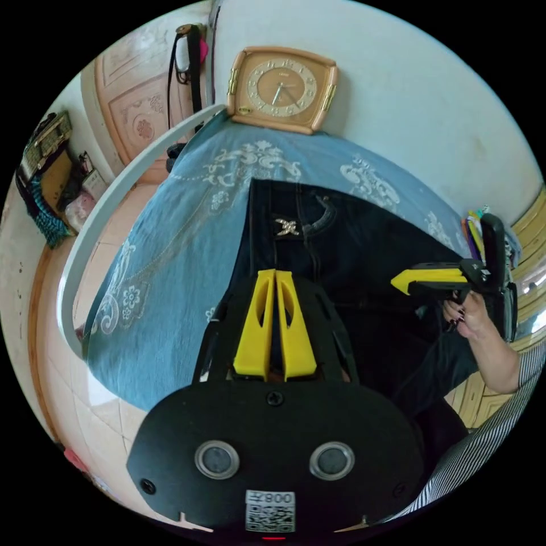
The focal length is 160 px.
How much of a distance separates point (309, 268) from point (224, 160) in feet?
1.615

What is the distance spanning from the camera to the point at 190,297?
295 millimetres

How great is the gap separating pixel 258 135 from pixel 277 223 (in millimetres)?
580

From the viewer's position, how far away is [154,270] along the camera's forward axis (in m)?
0.298

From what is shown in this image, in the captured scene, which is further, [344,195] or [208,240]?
[344,195]

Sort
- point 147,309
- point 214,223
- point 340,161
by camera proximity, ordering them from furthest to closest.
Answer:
point 340,161, point 214,223, point 147,309

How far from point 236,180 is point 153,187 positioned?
177.2 cm

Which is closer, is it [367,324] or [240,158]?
[367,324]

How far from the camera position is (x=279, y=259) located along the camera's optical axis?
1.173 feet

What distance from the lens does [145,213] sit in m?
0.341

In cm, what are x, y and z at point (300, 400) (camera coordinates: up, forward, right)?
(-4.4, 4.7, 0.9)

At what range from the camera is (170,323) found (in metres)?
0.267

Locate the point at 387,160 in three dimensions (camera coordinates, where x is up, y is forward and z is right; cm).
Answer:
(76.9, 71.8, 72.8)

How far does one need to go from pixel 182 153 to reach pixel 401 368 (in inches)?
40.60

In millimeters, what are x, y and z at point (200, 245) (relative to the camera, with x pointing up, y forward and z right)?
(74, 340, -174)

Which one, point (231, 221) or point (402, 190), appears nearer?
point (231, 221)

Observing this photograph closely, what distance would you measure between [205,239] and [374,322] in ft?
1.489

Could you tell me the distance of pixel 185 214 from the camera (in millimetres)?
361

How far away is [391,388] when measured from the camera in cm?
28.6

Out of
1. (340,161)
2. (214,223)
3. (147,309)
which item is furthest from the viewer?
(340,161)

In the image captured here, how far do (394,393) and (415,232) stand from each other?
63.7cm

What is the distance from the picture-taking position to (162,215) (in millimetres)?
348

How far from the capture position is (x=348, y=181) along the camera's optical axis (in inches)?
21.95
